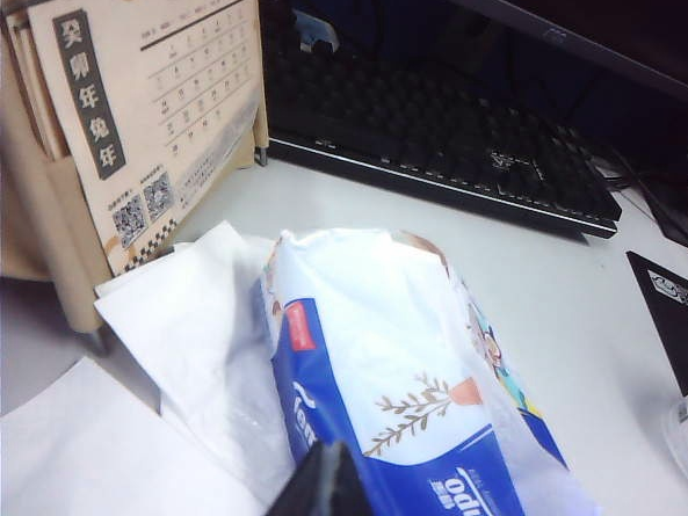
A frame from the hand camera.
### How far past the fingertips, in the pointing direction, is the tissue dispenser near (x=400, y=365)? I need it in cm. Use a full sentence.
Along the gripper's pointing direction, the tissue dispenser near (x=400, y=365) lies ahead of the fingertips by 9.9 centimeters.

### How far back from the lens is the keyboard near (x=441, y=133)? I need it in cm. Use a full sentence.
The keyboard near (x=441, y=133) has a depth from the camera of 45.4 centimeters.

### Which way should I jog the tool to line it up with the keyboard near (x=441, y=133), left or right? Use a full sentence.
Compared with the jaws, the keyboard near (x=441, y=133) is off to the right.

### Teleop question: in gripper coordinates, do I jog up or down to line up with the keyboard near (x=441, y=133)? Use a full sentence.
To aim directly at the keyboard near (x=441, y=133), the end effector must shift, in its own frame, down.

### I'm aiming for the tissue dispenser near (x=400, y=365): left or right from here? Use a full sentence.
The side of the gripper that the tissue dispenser near (x=400, y=365) is on is the right.

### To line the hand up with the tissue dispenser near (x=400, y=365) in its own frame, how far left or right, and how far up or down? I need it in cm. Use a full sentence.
To center the tissue dispenser near (x=400, y=365) on the tool axis, the gripper moves 1.6 centimeters right and 7.0 centimeters down.

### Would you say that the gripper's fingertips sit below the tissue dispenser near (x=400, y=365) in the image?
Yes.

